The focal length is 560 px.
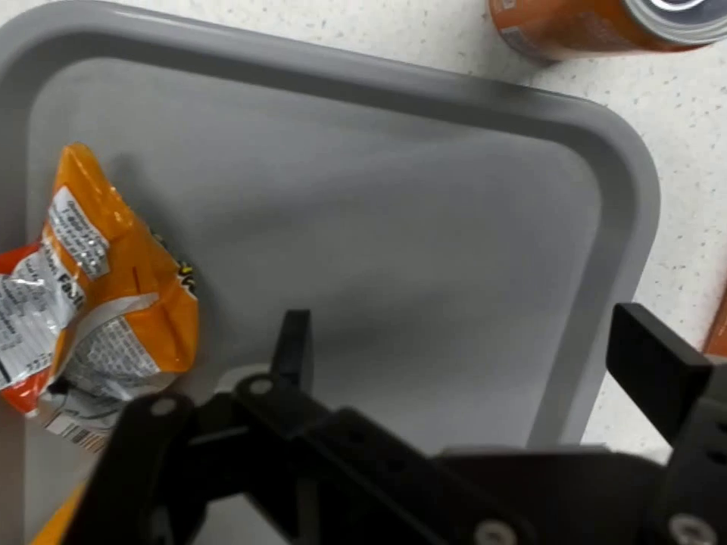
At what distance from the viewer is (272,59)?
23.0 centimetres

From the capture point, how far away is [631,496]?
8.7 cm

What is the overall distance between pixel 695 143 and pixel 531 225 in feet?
0.276

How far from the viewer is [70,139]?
9.49 inches

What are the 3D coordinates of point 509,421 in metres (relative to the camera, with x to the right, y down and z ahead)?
(0.080, 0.082, 0.305)

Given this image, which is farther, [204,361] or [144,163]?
[204,361]

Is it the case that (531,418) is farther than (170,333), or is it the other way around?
(531,418)

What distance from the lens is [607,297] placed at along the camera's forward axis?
0.914ft

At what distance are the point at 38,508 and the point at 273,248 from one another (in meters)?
0.198

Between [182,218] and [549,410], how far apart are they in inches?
8.47

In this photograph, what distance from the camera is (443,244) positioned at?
26.9 cm

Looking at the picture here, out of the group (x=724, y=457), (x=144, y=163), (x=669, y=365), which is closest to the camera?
(x=724, y=457)

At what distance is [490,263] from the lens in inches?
10.81

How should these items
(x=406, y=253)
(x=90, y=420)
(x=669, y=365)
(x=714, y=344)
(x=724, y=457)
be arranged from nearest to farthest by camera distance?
(x=724, y=457)
(x=669, y=365)
(x=90, y=420)
(x=406, y=253)
(x=714, y=344)

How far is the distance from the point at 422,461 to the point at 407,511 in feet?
0.045

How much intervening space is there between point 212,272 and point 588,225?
0.602ft

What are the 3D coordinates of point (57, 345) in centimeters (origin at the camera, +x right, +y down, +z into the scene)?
(-11.6, 2.8, 21.0)

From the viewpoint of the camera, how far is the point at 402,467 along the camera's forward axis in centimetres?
8.5

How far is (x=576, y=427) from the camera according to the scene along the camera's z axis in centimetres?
30.3

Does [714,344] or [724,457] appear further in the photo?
[714,344]

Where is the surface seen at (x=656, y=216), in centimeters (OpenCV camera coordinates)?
(13.9, -2.7, 26.5)

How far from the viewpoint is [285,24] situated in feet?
0.767

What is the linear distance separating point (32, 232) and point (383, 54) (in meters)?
0.178
